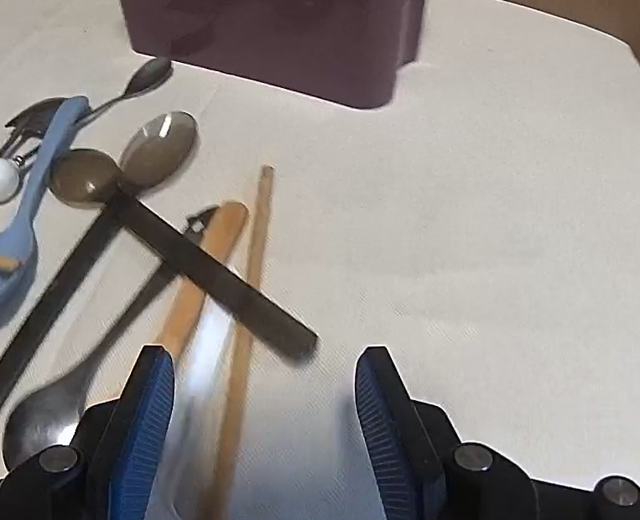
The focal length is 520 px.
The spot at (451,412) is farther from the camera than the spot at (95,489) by 9.4 centimetres.
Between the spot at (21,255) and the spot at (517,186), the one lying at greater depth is the spot at (517,186).
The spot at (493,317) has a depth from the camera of 18.7 centimetres.
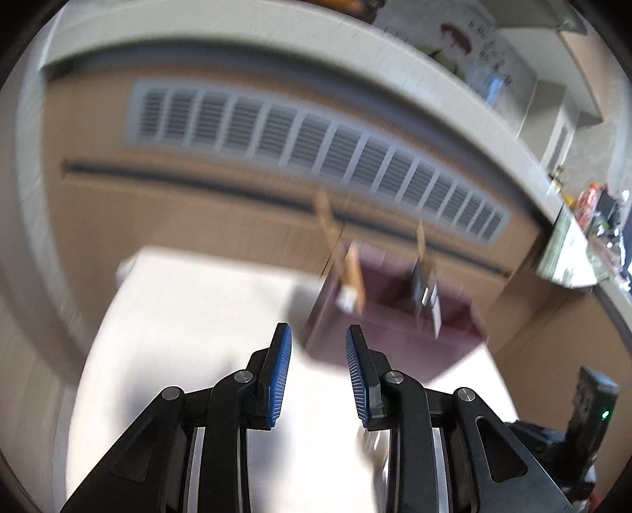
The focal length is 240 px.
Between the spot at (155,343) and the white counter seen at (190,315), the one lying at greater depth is the white counter seen at (190,315).
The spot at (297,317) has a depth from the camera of 28.8 centimetres.
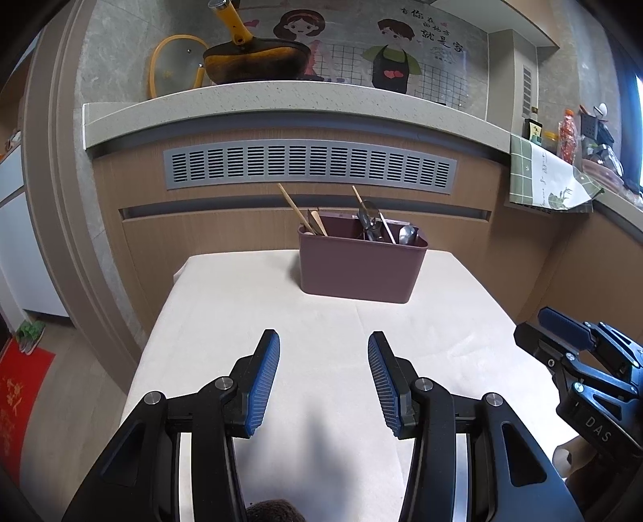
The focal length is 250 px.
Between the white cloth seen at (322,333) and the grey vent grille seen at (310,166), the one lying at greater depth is the grey vent grille.
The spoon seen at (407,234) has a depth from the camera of 38.6 centimetres.
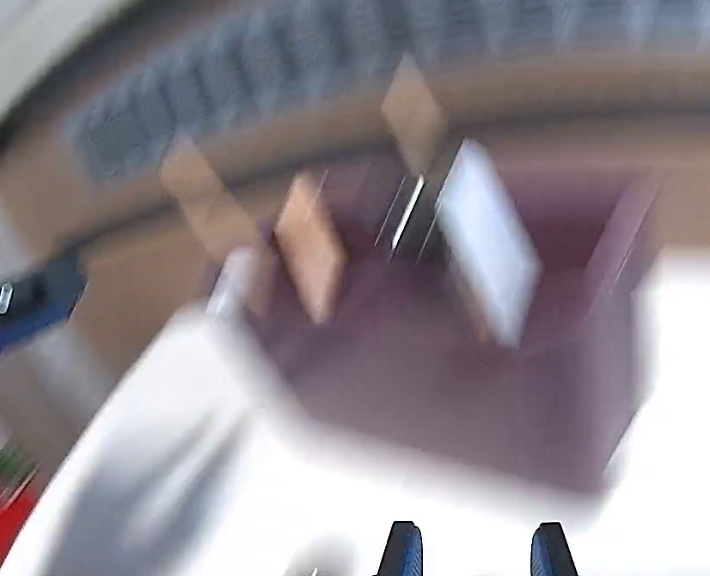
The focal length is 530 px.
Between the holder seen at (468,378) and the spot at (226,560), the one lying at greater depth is the spot at (226,560).
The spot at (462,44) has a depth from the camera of 27.6 centimetres.
